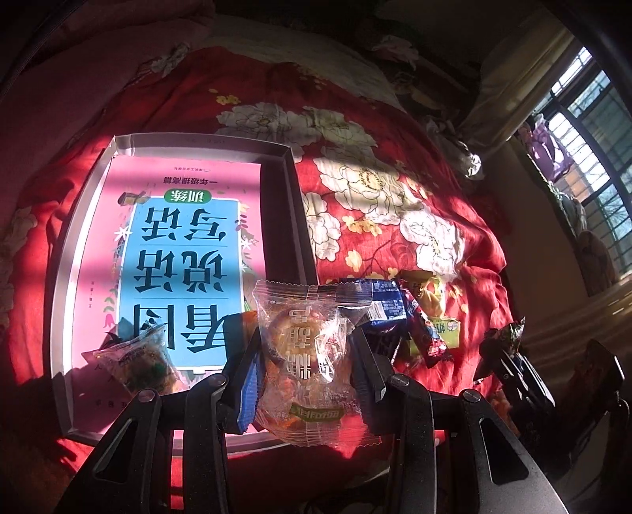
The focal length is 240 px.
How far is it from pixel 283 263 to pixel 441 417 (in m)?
0.195

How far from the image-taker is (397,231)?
299mm

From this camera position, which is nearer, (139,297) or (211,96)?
(139,297)

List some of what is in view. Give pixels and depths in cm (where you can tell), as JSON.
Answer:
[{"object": "red flowered bedspread", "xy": [395, 197], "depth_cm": 34.7}, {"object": "shallow white box", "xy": [85, 221]}, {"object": "clear-wrapped pastry", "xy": [306, 351]}, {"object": "small clear packet", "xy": [136, 360]}]

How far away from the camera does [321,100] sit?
431 millimetres

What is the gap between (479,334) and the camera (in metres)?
0.298

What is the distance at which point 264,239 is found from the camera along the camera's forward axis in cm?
23.9

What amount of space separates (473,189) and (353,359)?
167.4cm

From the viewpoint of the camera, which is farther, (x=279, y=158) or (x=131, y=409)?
(x=279, y=158)

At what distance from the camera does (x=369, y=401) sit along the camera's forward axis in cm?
7.8

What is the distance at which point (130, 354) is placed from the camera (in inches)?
5.03

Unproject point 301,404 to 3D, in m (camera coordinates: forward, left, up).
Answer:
(0.093, 0.004, -0.057)

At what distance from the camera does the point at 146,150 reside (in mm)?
213

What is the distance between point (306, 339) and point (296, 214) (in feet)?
0.572

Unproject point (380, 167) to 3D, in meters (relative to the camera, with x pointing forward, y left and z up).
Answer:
(0.367, -0.116, 0.172)

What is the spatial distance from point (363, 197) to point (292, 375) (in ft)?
0.918

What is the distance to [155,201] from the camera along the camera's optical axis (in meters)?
0.207

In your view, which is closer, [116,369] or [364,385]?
[364,385]
